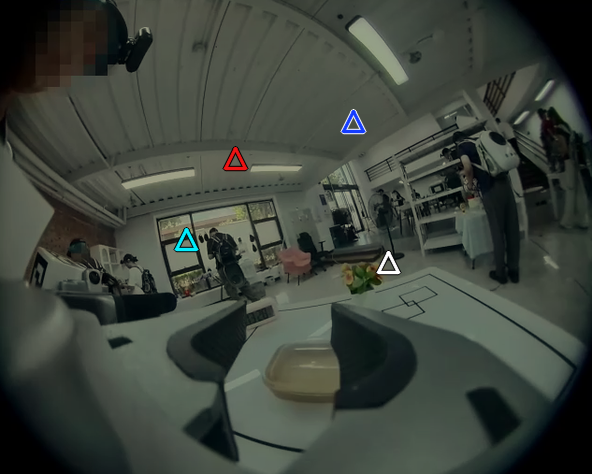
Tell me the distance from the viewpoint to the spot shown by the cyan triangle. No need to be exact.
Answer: 3.2m.
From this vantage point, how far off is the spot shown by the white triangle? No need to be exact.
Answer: 2.5m.
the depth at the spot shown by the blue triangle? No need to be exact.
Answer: 2.2m.
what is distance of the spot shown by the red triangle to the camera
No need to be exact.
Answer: 2.4m.
